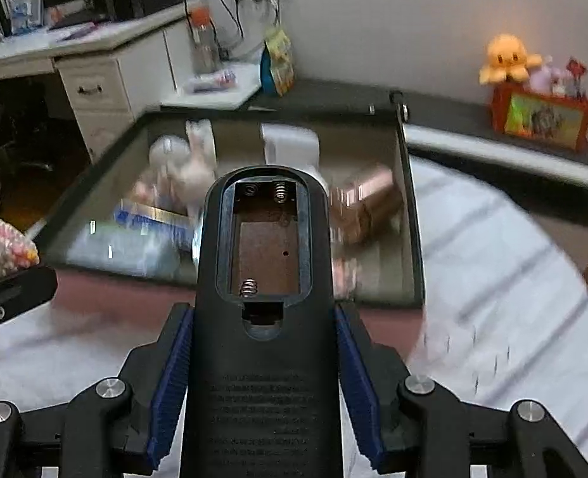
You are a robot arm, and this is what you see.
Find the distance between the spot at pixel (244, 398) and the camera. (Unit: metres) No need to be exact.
roughly 0.09 metres
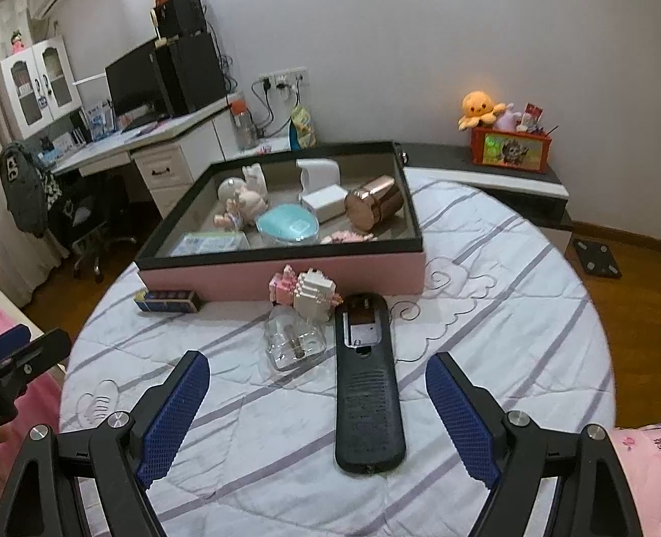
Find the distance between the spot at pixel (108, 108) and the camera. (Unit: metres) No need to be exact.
roughly 1.53 metres
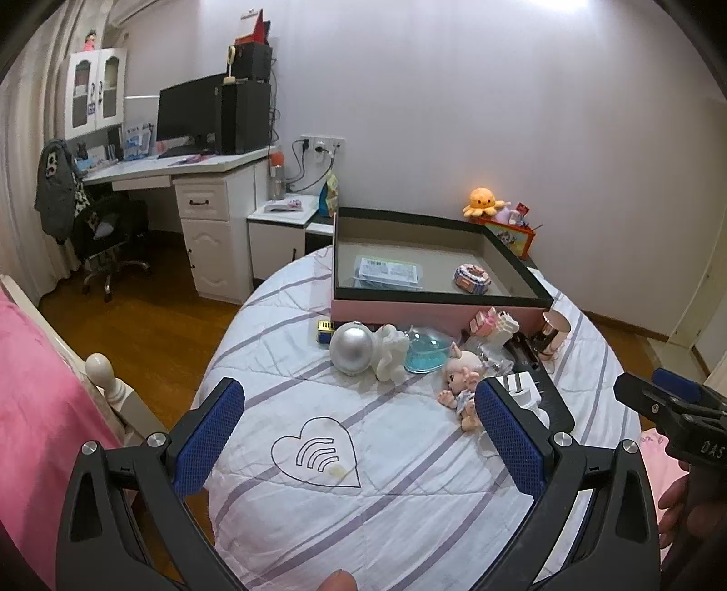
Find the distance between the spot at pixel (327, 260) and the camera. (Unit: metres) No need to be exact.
roughly 0.41 metres
